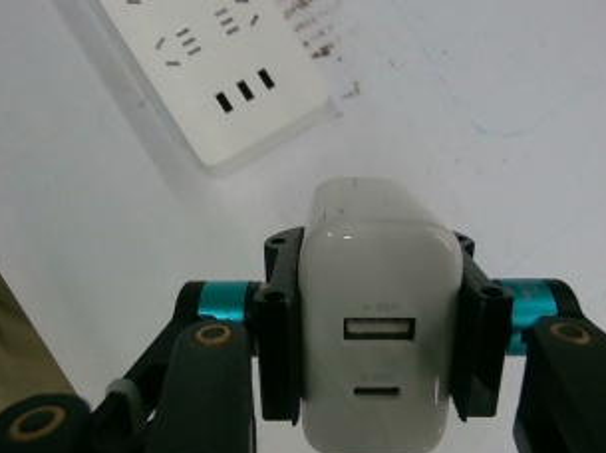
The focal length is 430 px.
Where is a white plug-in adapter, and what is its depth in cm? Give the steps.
Pixel: (380, 255)
Edges: (303, 318), (454, 318)
Apparent span = 454 − 303 = 151 px
Real span ≈ 2.8 cm
Distance from the camera = focal length × real span / apparent span = 430 × 2.8 / 151 = 8.0 cm
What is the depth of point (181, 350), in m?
0.066
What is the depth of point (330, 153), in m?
0.280
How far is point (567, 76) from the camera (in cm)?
30.6
